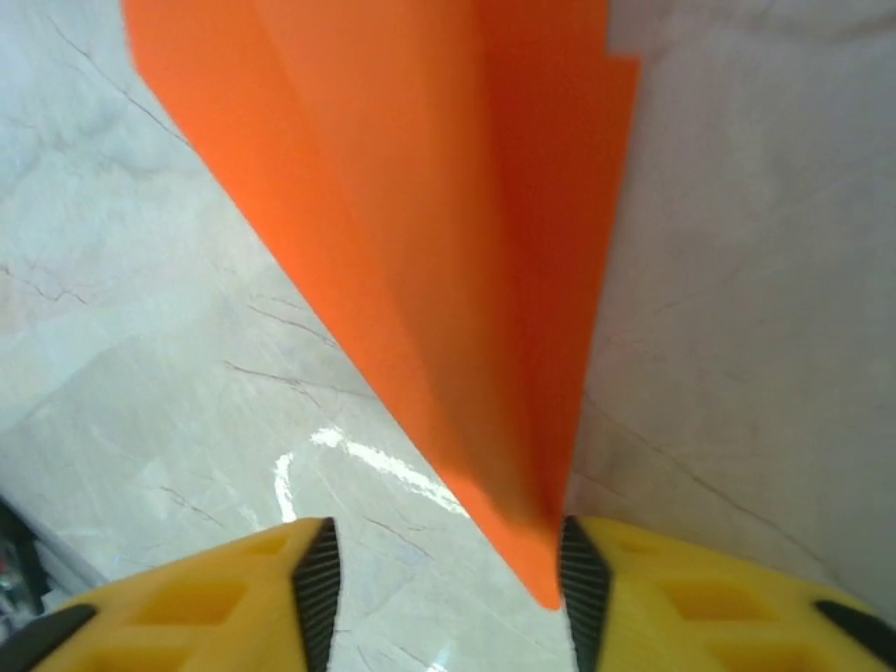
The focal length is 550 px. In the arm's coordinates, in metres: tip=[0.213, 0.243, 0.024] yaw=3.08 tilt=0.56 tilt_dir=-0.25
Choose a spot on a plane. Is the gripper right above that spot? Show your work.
Plane: at (420, 224)
Where the gripper would land: (485, 503)
Offset right in the image ≈ -0.012 m
Offset up in the image ≈ 0.051 m
Image right, in the arm's axes = (cos(yaw), sin(yaw)) = (cos(3.08), sin(3.08)) = (-0.998, 0.062)
Image up, in the arm's axes = (-sin(yaw), cos(yaw)) = (-0.062, -0.998)
Move = offset right × image right + offset up × image up = -0.012 × (-0.998, 0.062) + 0.051 × (-0.062, -0.998) = (0.009, -0.052) m
Target = tip + move = (0.213, 0.243) + (0.009, -0.052) = (0.222, 0.191) m
Distance to move = √(0.009² + (-0.052)²) = 0.053 m
Lined up (within 0.02 m)? 0.053 ≥ 0.02, so no
